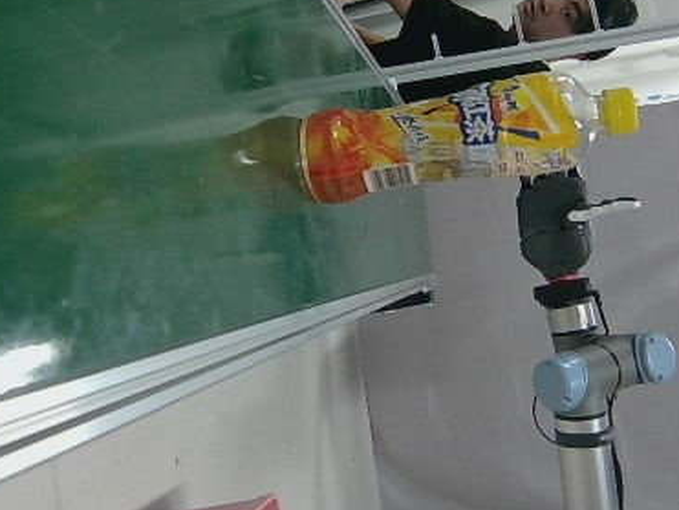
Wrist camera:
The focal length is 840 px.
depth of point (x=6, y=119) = 0.218 metres
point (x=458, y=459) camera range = 1.691 metres
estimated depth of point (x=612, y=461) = 1.187 metres
